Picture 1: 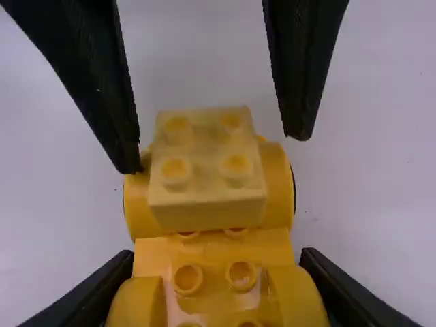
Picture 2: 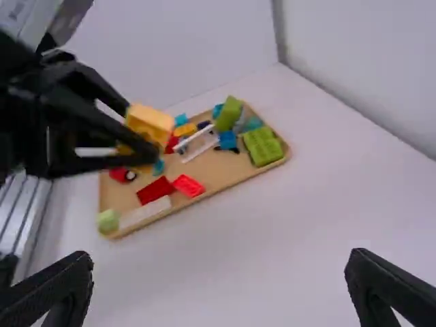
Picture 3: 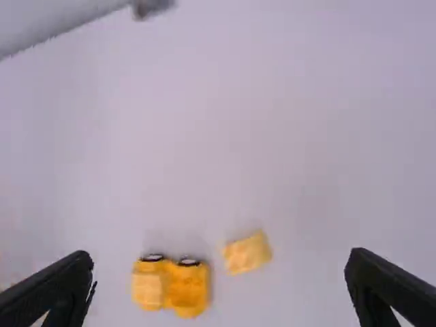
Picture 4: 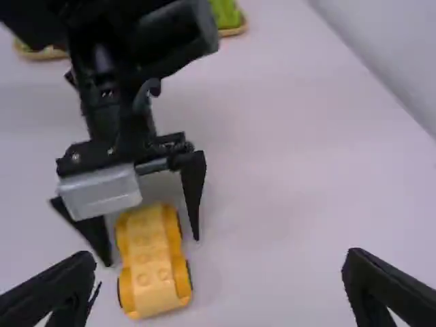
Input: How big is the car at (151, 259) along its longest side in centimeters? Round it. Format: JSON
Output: {"answer_cm": 9}
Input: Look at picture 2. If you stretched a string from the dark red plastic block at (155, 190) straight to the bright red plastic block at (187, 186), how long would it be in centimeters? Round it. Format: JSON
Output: {"answer_cm": 6}
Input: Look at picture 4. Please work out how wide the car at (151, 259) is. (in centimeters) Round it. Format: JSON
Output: {"answer_cm": 5}
